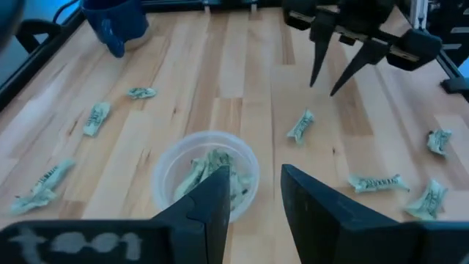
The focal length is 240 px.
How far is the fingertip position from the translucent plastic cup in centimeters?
17.1 centimetres
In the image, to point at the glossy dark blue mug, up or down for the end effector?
up
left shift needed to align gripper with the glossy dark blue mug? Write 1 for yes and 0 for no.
1
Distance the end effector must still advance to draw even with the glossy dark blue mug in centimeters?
36.7 centimetres
